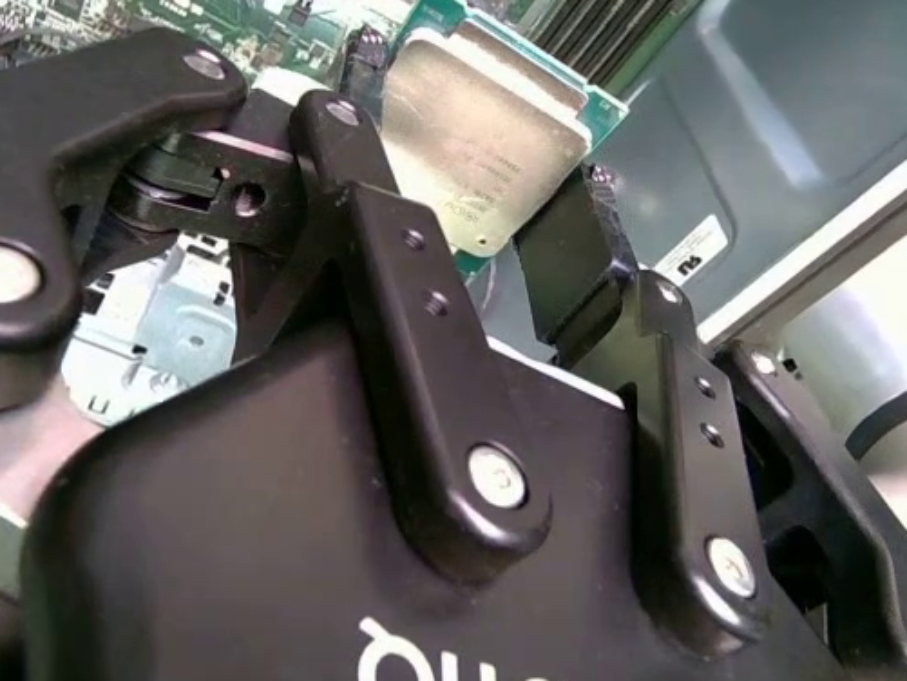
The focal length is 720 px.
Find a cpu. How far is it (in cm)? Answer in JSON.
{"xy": [482, 124], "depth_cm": 14.3}
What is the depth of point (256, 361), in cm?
7.7
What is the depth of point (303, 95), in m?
0.12
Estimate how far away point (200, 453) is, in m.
0.06
